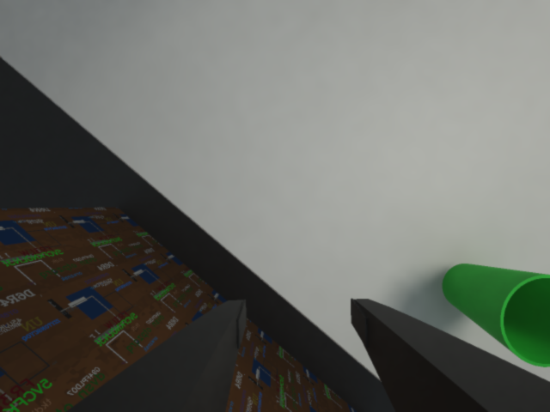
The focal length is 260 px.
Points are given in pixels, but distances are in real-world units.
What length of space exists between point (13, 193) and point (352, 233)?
137.9 centimetres

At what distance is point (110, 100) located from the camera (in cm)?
34.6

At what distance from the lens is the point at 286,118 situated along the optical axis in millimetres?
344

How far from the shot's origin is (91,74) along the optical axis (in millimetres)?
346

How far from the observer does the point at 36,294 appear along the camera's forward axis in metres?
0.49

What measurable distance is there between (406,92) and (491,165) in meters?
0.15

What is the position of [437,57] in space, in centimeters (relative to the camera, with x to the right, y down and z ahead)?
(21.8, -20.0, 34.3)

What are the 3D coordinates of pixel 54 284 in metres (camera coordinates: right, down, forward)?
(-0.463, 0.165, 0.537)

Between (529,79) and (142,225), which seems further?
(142,225)

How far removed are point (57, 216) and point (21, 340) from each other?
42.6cm

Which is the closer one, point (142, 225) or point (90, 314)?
point (90, 314)

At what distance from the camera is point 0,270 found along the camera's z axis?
0.48 meters

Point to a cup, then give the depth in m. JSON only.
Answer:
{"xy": [490, 302], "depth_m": 0.255}

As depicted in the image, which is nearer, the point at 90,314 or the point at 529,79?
the point at 529,79

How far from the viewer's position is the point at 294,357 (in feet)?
3.44

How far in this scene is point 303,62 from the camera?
0.34 metres

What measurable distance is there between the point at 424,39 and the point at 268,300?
96.0 cm

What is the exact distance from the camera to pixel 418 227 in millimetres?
344
